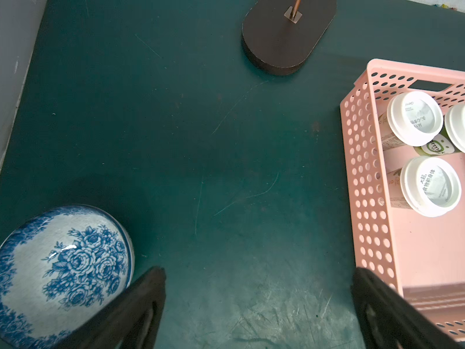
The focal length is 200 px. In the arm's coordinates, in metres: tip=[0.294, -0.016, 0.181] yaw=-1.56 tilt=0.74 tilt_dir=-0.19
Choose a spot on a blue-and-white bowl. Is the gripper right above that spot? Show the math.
Blue-and-white bowl: at (62, 267)
Going straight down, the gripper lands at: (235, 243)
Offset right in the picture ≈ -0.186 m
Offset up in the picture ≈ -0.019 m
Picture right, in the arm's axes = (cos(yaw), sin(yaw)) = (cos(-1.56), sin(-1.56)) = (0.011, -1.000)
Picture up, in the arm's axes = (-sin(yaw), cos(yaw)) = (1.000, 0.011)
Move = offset right · picture right + offset up · picture up = -0.186 · (0.011, -1.000) + (-0.019) · (1.000, 0.011) = (-0.021, 0.186) m
Target = tip + move = (0.294, -0.016) + (-0.021, 0.186) = (0.273, 0.170) m
Distance to move = √((-0.021)² + 0.186²) = 0.187 m
Lined up (within 0.02 m)? 0.187 ≥ 0.02, so no
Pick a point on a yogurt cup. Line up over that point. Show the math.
Yogurt cup: at (424, 184)
Going straight down, the gripper lands at: (235, 243)
Offset right in the picture ≈ 0.230 m
Offset up in the picture ≈ 0.068 m
Picture right, in the arm's axes = (cos(yaw), sin(yaw)) = (cos(-1.56), sin(-1.56)) = (0.011, -1.000)
Picture up, in the arm's axes = (-sin(yaw), cos(yaw)) = (1.000, 0.011)
Move = offset right · picture right + offset up · picture up = 0.230 · (0.011, -1.000) + 0.068 · (1.000, 0.011) = (0.071, -0.229) m
Target = tip + move = (0.294, -0.016) + (0.071, -0.229) = (0.365, -0.245) m
Distance to move = √(0.071² + (-0.229)²) = 0.240 m
Lined up to begin with (within 0.02 m)? 0.240 ≥ 0.02, so no
